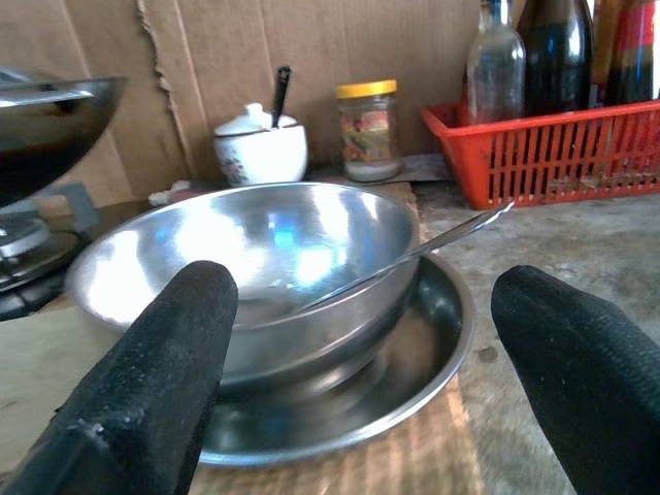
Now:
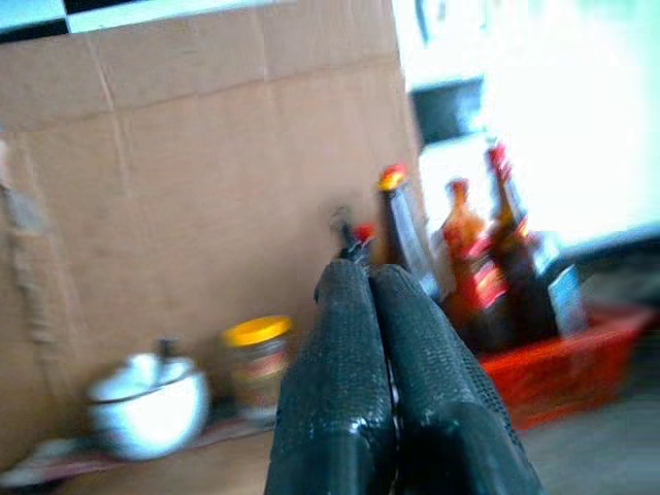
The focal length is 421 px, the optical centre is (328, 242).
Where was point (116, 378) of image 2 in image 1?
[235, 121]
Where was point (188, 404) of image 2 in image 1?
[297, 151]
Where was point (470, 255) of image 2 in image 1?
out of view
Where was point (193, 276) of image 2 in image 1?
[303, 31]
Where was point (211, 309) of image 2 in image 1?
[320, 70]
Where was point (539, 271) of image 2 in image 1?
out of view
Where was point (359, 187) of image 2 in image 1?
out of view
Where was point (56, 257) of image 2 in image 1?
[171, 1]
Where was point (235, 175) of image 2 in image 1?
out of view
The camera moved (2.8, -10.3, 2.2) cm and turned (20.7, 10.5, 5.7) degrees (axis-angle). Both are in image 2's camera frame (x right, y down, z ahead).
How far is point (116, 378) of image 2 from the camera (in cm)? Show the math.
Same point in image 1: (235, 121)
Lens distortion: small
Without the rotation = (235, 121) rotated by (-20.7, -10.5, -5.7) degrees = (149, 288)
Disparity in y = 288 - 378 = -90 px
Pixels from centre = 288 - 242 = 46 px
Depth = (focal length * move down - pixels from centre * move ahead) / disparity = (421 * (-10.3) - 46 * 2.2) / (-90) = (-4336.3 - 101.2) / (-90) = -4437.5 / (-90) = 49.3 cm
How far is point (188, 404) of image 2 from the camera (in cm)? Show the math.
Same point in image 1: (297, 151)
Lens distortion: small
Without the rotation = (297, 151) rotated by (-20.7, -10.5, -5.7) degrees = (216, 312)
Disparity in y = 312 - 404 = -92 px
Pixels from centre = 312 - 242 = 70 px
Depth = (focal length * move down - pixels from centre * move ahead) / disparity = (421 * (-10.3) - 70 * 2.2) / (-92) = (-4336.3 - 154) / (-92) = -4490.3 / (-92) = 48.8 cm
